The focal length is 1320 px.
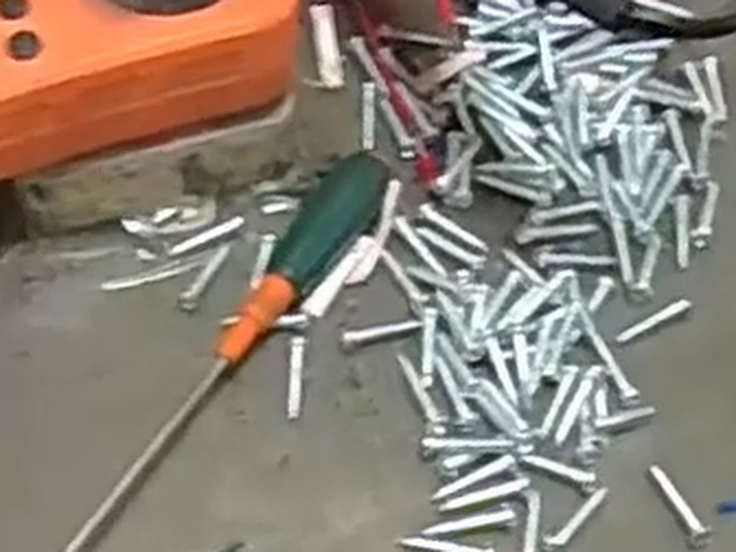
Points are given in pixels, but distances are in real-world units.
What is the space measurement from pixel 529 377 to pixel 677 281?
0.181ft

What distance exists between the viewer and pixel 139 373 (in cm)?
33.7

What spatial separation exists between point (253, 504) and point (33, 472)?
0.05 m

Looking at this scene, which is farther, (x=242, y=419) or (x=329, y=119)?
(x=329, y=119)

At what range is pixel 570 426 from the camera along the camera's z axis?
0.33m

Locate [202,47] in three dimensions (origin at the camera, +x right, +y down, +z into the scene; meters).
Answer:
(-0.040, -0.056, 0.319)

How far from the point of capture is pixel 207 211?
361 mm

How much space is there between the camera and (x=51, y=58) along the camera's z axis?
0.31 m

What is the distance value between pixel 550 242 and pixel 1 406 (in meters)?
0.15

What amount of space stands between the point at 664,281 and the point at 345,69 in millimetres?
113

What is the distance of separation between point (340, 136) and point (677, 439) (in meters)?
0.13

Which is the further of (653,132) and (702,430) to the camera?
(653,132)

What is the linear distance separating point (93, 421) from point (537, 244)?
12.9cm

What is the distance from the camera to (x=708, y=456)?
33.4 cm

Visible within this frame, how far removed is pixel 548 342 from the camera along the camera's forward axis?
0.34 meters

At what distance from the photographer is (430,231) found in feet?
1.20

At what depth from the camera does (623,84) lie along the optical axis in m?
0.39

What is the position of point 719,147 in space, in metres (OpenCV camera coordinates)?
(0.102, -0.038, 0.389)

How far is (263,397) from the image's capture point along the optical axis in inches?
13.19

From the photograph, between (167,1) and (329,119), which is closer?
(167,1)

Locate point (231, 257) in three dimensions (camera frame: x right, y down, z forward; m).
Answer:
(-0.037, -0.005, 0.356)
